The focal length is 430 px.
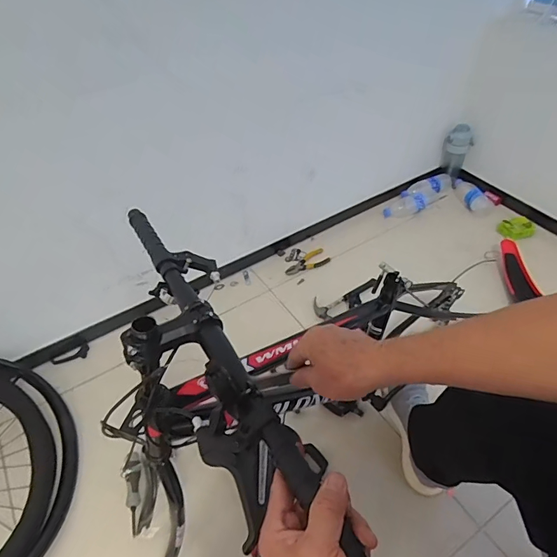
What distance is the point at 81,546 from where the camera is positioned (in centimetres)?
90.9

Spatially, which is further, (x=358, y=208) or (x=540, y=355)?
(x=358, y=208)

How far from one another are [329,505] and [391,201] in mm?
1363

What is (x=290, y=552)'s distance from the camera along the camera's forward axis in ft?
1.12

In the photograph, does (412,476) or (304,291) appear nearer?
(412,476)

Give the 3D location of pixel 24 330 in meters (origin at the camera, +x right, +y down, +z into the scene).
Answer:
(-0.626, 0.129, 1.052)

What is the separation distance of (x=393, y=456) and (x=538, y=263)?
86.5 cm

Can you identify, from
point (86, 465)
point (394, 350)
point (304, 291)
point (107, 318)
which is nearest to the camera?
point (394, 350)

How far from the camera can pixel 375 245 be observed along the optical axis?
1.52 m

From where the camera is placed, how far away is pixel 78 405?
1078mm

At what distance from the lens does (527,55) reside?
136.0 cm

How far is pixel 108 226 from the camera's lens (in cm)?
108.2

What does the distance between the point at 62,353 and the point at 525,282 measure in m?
1.35

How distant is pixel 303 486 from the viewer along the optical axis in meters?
0.38

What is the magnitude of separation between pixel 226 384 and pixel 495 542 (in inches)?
30.81

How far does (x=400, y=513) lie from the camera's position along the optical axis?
35.43 inches

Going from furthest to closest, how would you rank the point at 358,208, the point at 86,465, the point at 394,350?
the point at 358,208 > the point at 86,465 > the point at 394,350

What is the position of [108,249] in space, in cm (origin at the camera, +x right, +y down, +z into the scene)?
(-44.1, -7.5, 110.7)

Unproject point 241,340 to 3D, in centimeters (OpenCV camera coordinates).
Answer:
(-10.7, 17.8, 122.5)

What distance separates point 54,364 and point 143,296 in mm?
293

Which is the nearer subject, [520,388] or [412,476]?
[520,388]

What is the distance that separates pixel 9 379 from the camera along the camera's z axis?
3.330ft

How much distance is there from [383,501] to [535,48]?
1.39 m
